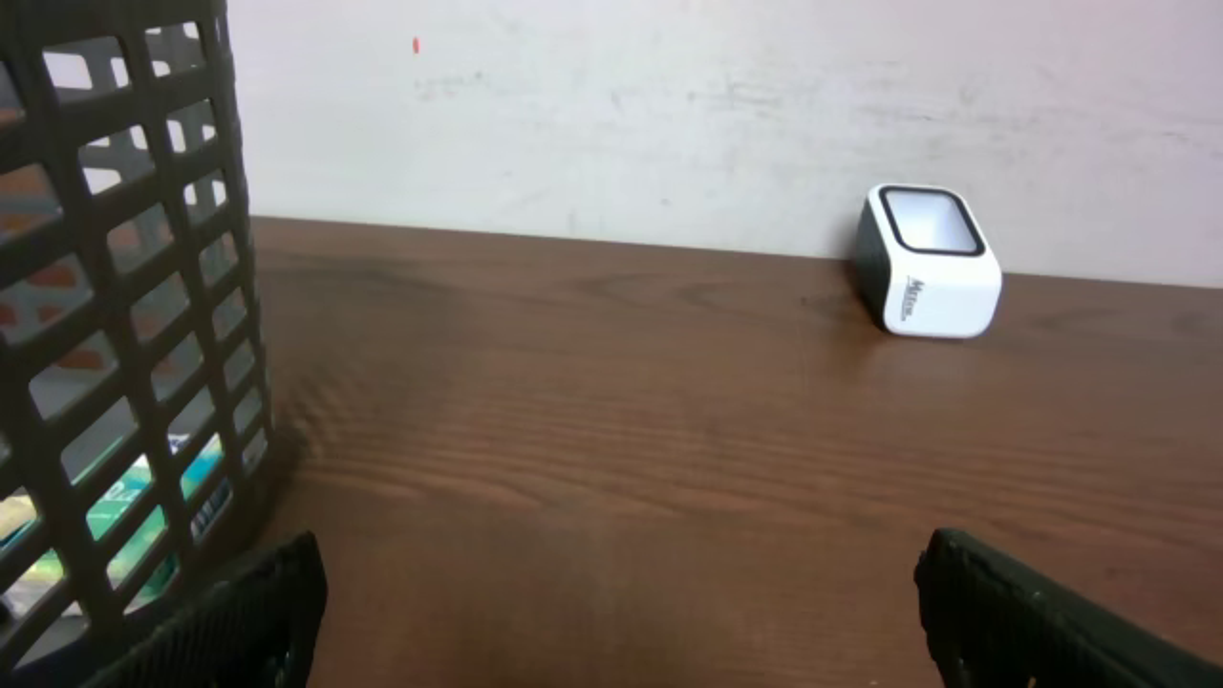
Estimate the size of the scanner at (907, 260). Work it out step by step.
Physical span ~ 12.0 cm
Endpoints: (849, 257), (1000, 266)
Span in pixels = sqrt((1000 - 849)**2 + (266 - 257)**2) = 151 px
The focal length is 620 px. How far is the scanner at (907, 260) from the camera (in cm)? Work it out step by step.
Depth = focal length * physical span / span in pixels = 620 * 12.0 / 151 = 49.3 cm
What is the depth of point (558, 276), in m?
0.536
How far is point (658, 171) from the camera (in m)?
0.565
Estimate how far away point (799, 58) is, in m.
0.511
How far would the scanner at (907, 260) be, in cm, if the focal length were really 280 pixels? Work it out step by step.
Depth = focal length * physical span / span in pixels = 280 * 12.0 / 151 = 22.3 cm
